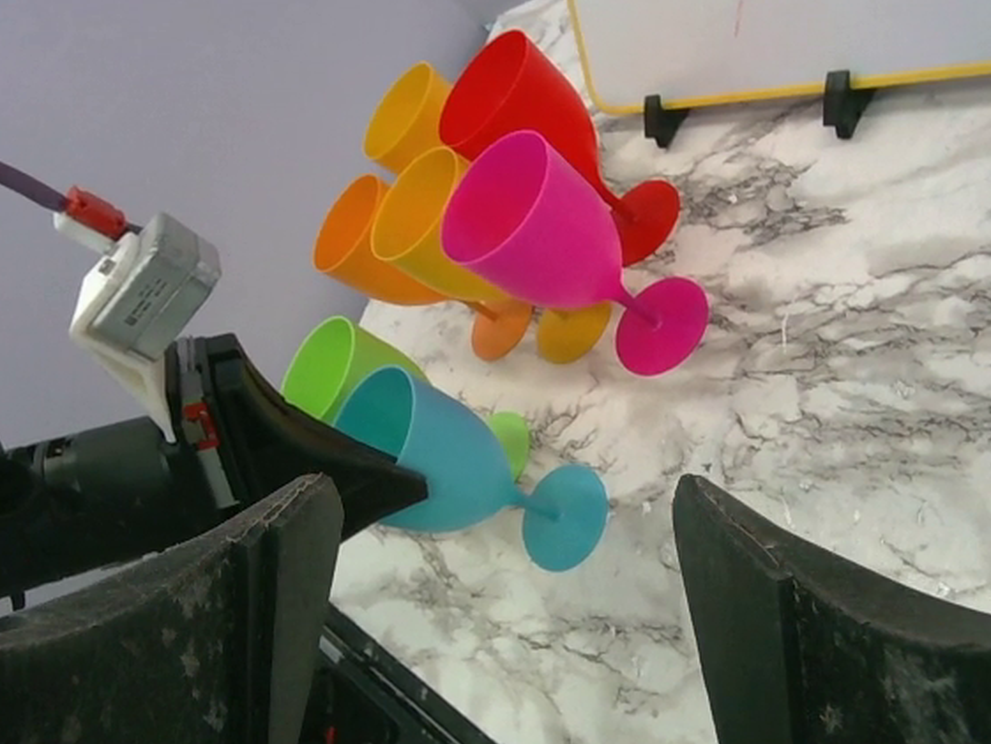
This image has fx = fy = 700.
**what sideways move puts the gripper in line with the marble @ (884,389)?
(1) 19.2 centimetres to the right
(2) 19.2 centimetres to the left**
(1) 19.2 centimetres to the right

**How deep is the marble @ (884,389) relative to the fingertips, in the gripper's pointing direction?
(1) 10.0 centimetres
(2) 15.6 centimetres**
(2) 15.6 centimetres

